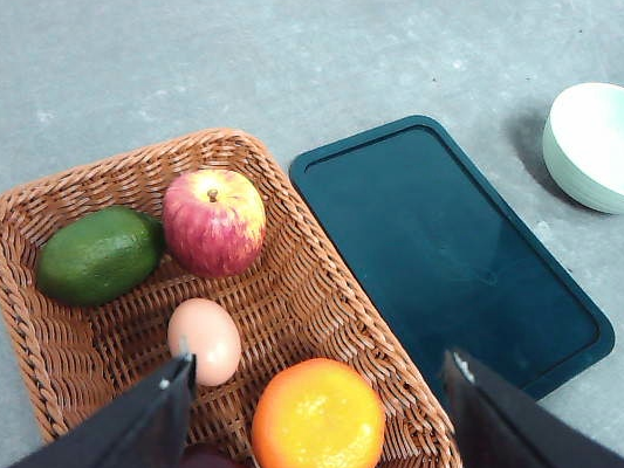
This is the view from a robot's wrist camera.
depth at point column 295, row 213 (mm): 377
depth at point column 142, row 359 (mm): 360
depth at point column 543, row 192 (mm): 498
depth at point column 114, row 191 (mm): 391
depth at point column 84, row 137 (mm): 474
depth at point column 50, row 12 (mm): 558
